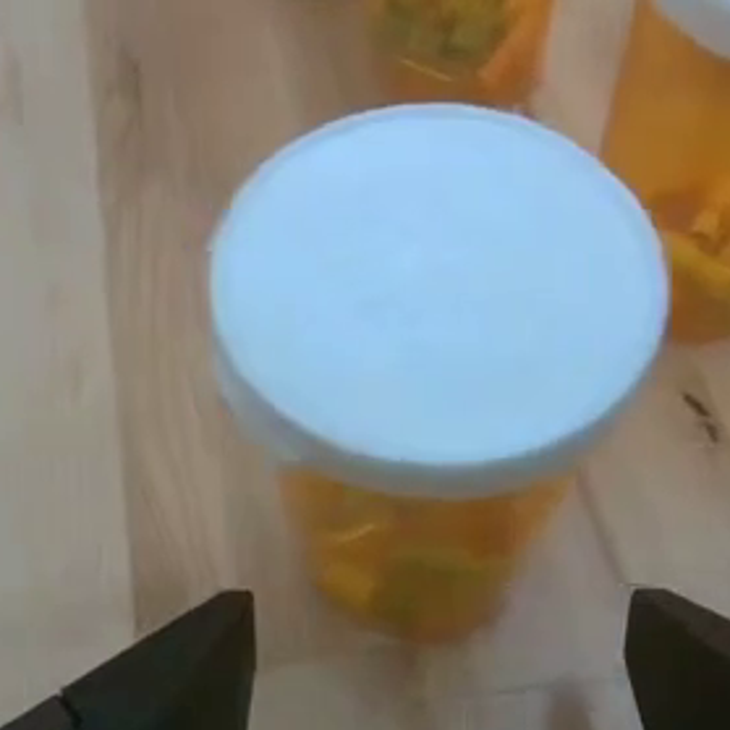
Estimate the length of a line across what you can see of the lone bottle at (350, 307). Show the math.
Real size: about 4.2 cm
Edge pixels: (220, 227), (582, 451)
Size in the image = sqrt((582 - 220)^2 + (451 - 227)^2) = 426 px
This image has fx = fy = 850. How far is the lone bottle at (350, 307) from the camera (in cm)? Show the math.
Depth = focal length * real size / size in the image = 850 * 4.2 / 426 = 8.4 cm
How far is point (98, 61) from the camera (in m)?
0.195
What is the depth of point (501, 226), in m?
0.084
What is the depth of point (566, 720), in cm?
12.8
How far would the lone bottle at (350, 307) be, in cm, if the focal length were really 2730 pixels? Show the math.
Depth = focal length * real size / size in the image = 2730 * 4.2 / 426 = 26.9 cm
